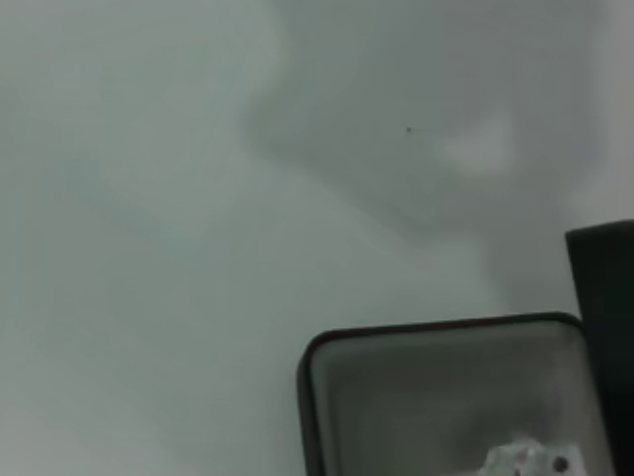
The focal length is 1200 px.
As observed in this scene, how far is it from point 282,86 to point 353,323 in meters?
0.06

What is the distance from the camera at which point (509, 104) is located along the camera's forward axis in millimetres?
316

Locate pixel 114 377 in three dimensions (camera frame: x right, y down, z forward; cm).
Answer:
(-4.6, 3.2, 27.2)

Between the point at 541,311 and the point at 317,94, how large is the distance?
77 mm

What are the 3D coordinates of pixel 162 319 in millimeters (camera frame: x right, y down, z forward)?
(-36, 19, 279)

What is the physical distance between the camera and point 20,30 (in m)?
0.30

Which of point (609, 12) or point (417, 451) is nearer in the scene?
point (417, 451)

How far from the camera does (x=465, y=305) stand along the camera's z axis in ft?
0.96

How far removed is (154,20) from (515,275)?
11.1 cm

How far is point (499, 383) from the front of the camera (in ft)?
0.91

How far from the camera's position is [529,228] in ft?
1.00

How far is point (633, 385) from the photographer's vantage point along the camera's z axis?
0.21 meters

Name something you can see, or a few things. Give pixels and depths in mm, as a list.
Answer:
- case (349, 465): 266 mm

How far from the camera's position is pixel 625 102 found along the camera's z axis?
1.053 feet

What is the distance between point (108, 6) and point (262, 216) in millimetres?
68

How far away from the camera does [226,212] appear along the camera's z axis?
0.29 m

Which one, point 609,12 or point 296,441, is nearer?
point 296,441
